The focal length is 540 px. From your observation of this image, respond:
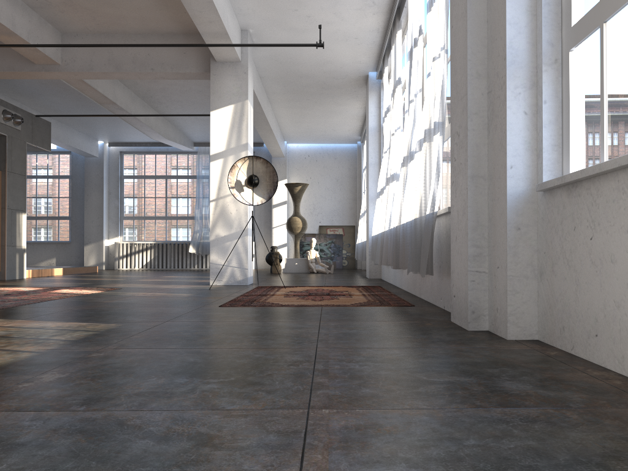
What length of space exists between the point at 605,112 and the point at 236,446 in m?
2.21

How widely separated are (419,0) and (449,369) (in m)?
4.90

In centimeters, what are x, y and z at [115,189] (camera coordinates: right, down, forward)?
(-704, -185, 1726)

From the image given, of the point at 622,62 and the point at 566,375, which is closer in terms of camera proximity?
the point at 566,375

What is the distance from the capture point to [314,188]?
17352 mm

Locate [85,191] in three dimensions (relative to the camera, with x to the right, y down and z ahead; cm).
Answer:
(-783, -173, 1690)

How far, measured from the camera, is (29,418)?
1604 mm

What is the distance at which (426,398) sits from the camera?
5.95ft

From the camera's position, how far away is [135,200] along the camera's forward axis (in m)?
17.2

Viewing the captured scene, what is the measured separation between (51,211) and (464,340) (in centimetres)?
1726

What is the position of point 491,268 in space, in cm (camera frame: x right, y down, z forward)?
(95, 13, 335)

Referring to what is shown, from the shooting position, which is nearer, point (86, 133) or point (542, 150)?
point (542, 150)

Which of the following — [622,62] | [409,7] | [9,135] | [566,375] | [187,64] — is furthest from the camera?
[9,135]

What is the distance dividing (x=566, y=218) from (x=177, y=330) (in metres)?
2.36

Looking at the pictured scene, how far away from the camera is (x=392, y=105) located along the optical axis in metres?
7.96

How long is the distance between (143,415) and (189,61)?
797 cm

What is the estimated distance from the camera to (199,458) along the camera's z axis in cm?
129

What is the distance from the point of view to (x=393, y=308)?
15.8 feet

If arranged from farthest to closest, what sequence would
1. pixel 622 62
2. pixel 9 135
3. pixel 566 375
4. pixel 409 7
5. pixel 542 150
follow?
pixel 9 135 → pixel 409 7 → pixel 542 150 → pixel 622 62 → pixel 566 375

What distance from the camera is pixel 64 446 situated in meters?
1.37

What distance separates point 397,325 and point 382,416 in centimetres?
208

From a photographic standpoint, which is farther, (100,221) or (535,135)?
(100,221)

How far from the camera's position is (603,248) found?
2.32 m
